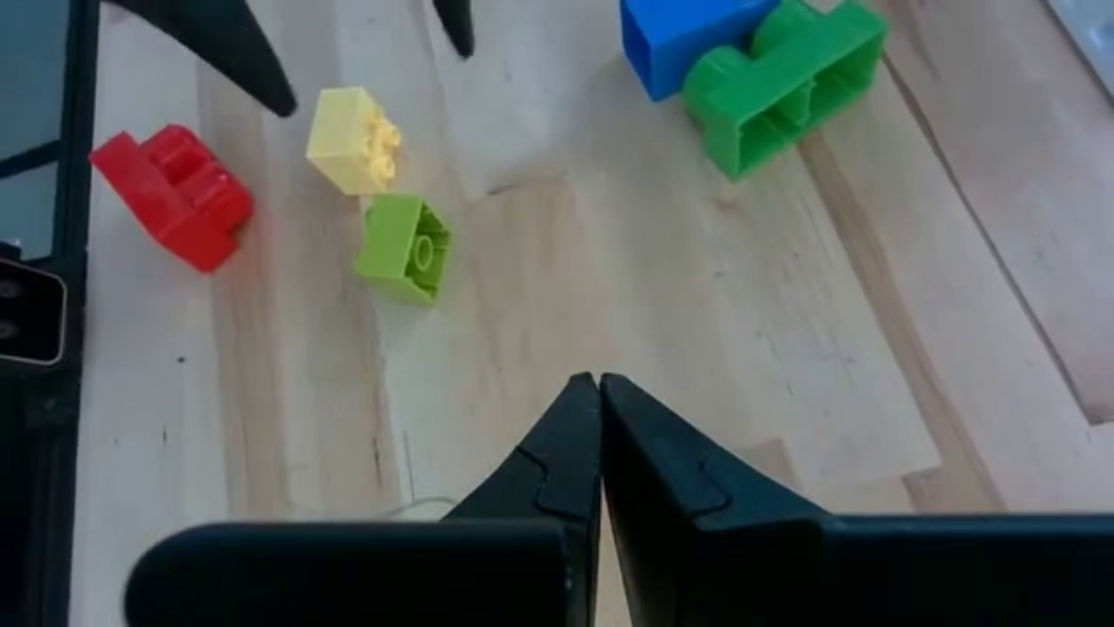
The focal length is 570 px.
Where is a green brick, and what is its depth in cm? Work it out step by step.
Location: (408, 241)
Opposite edges: (391, 296), (415, 198)
Apparent size = √((415 - 391)² + (296 - 198)²) = 101 px
True size ≈ 3.7 cm
Depth = focal length × true size / apparent size = 570 × 3.7 / 101 = 20.9 cm
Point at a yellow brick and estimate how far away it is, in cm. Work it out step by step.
Location: (354, 133)
Opposite edges: (345, 192), (364, 91)
Apparent size = √((364 - 345)² + (192 - 91)²) = 103 px
True size ≈ 4.2 cm
Depth = focal length × true size / apparent size = 570 × 4.2 / 103 = 23.2 cm
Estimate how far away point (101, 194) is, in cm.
28.0
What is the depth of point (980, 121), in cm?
20.6
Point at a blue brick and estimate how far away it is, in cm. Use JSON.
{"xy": [674, 28], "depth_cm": 20.7}
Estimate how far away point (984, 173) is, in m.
0.200
